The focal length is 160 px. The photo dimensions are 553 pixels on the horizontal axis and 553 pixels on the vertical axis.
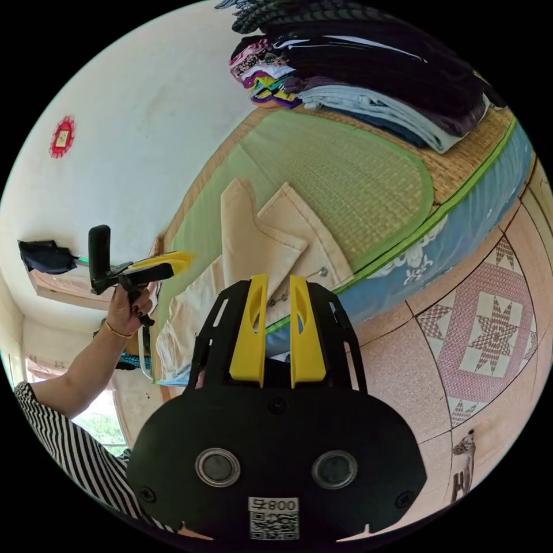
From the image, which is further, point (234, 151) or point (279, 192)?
point (234, 151)

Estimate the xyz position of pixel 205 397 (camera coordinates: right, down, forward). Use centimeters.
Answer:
(-2.6, 4.1, 4.4)

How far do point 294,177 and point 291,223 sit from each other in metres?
0.11

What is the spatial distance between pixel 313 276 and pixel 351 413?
174 mm

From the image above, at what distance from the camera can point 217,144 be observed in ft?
2.12

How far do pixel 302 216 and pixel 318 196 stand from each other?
4.2cm

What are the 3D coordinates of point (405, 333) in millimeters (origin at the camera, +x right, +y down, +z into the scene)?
(492, 205, 497)

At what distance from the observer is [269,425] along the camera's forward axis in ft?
0.13

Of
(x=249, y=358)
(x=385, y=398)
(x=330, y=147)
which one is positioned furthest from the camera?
(x=385, y=398)

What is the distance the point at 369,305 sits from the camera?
0.21m

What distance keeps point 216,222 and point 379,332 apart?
28.09 inches

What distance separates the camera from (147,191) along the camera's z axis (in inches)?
26.43

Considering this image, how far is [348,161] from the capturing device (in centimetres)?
20.3

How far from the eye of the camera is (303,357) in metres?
0.07

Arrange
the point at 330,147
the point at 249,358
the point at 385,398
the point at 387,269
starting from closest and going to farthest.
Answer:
the point at 249,358 < the point at 387,269 < the point at 330,147 < the point at 385,398

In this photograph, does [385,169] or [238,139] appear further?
[238,139]

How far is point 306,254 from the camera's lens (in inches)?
8.65

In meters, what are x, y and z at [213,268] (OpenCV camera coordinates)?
(-0.166, -0.031, 0.386)

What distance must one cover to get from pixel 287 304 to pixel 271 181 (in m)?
0.27

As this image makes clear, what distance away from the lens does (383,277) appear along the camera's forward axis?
6.68 inches

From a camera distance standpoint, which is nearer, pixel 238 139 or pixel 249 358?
pixel 249 358

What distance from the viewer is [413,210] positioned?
0.451 feet

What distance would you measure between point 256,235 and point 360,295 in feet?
0.66
